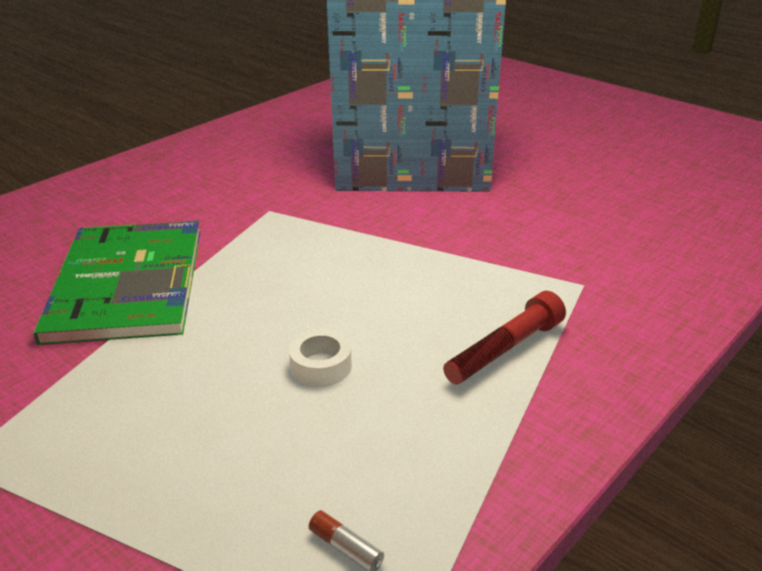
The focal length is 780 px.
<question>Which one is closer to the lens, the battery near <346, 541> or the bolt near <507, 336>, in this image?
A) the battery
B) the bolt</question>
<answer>A</answer>
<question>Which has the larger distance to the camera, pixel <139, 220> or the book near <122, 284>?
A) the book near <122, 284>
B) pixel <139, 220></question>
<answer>B</answer>
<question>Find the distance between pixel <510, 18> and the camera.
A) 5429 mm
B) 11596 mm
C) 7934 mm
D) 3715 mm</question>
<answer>D</answer>
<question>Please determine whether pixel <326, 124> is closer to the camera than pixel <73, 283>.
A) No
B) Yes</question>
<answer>A</answer>
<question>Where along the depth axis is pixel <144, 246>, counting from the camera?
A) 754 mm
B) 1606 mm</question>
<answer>A</answer>
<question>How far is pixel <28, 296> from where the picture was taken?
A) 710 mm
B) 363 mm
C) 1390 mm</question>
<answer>A</answer>
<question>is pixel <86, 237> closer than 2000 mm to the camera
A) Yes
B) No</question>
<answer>A</answer>
